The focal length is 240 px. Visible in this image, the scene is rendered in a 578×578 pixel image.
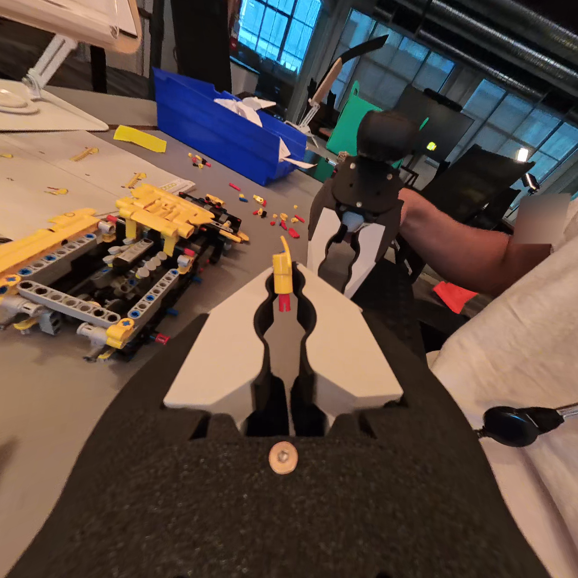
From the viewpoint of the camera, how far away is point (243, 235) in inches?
13.27

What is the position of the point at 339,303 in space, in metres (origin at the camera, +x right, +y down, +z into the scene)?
(0.021, 0.006, 0.100)

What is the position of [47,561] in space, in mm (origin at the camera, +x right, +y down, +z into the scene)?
(-40, 45, 40)

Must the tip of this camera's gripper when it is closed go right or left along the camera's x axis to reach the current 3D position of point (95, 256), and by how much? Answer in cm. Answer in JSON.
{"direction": "left", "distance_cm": 15.0}

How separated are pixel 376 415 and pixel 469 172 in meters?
1.459

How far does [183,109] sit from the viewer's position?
48.1 centimetres

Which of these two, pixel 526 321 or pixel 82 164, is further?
pixel 82 164

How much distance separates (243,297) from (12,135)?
428 millimetres

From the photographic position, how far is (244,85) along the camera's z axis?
14.013ft

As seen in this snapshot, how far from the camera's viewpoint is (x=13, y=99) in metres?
0.346

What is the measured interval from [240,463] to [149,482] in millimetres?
17

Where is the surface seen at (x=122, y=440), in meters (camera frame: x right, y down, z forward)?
(-0.038, 0.035, 0.056)

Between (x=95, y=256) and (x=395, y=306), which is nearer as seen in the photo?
(x=95, y=256)

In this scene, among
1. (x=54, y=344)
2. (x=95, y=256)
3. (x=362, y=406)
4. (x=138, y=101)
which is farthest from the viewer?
(x=138, y=101)

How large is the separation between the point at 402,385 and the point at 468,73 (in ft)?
24.835

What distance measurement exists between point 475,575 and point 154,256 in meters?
0.226

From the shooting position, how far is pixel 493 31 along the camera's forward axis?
3.777 metres

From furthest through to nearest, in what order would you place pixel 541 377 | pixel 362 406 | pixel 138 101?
pixel 138 101
pixel 541 377
pixel 362 406

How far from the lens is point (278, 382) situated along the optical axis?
0.661 ft

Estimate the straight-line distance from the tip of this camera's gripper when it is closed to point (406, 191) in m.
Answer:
0.282

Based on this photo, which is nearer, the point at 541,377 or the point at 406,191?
the point at 541,377

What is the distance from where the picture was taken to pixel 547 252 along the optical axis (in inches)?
12.92

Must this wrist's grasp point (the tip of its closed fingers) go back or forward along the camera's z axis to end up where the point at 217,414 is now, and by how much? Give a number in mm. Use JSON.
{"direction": "back", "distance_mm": 91}

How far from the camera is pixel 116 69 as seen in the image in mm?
3461

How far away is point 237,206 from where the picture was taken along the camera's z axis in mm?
407

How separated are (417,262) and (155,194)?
1111 millimetres

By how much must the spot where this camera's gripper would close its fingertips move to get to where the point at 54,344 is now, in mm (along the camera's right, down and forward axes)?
(-154, 51, 7)
